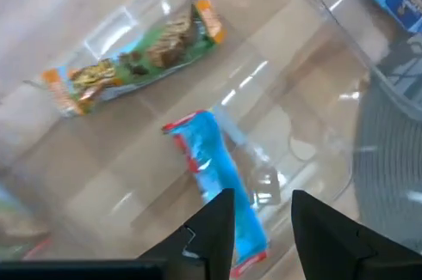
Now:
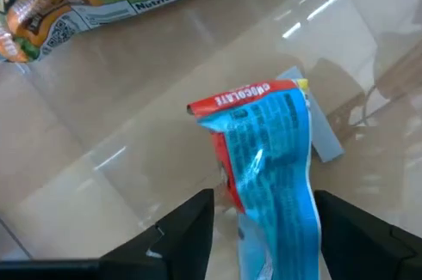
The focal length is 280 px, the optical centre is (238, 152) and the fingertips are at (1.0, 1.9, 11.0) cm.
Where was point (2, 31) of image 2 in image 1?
[74, 102]
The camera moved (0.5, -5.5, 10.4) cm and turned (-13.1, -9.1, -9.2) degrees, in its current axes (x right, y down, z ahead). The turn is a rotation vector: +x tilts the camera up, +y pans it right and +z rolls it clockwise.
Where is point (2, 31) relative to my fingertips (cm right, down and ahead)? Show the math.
Same point in image 1: (74, 102)
Lens distortion: small
Without the rotation = (74, 102) rotated by (13.1, 9.1, 9.2) degrees = (134, 16)
Parallax in x = 134 − 2 = 132 px
Pixels from centre = 134 − 238 = -104 px
Depth = (focal length × move right − pixels from centre × move ahead) / parallax = (280 × 0.5 − (-104) × 10.4) / 132 = (140 − (-1081.6)) / 132 = 1221.6 / 132 = 9.3 cm
Right of the camera ≈ -8.0 cm
Down from the camera ≈ -4.1 cm
From the fingertips = (right, down, depth) − fingertips = (-8.0, -4.1, 9.3) − (1.0, 1.9, 11.0) = (-9.0, -6.0, -1.7) cm
Between the fingers? no
